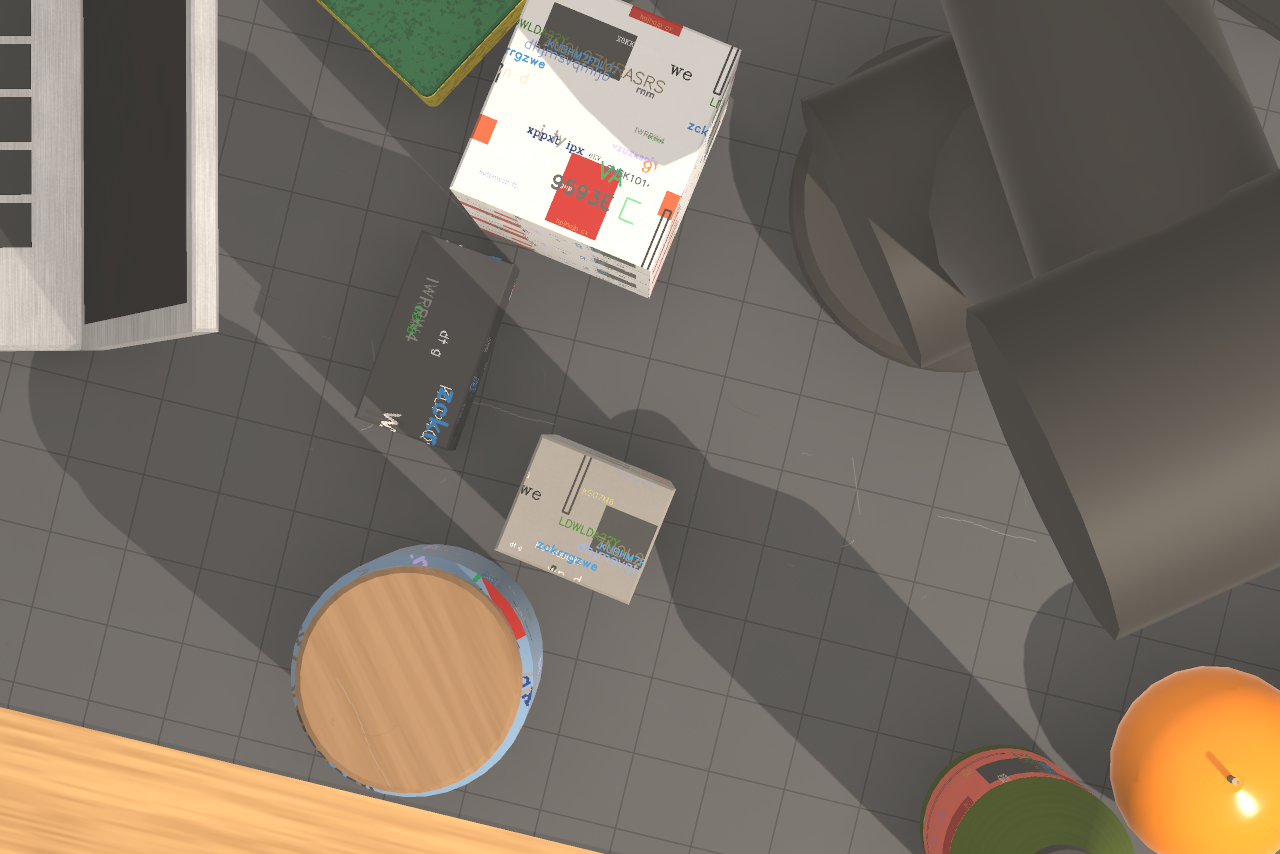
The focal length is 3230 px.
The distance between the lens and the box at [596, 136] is 38.4 in.
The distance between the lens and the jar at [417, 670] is 41.0 in.
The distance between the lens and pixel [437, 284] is 44.1 in.
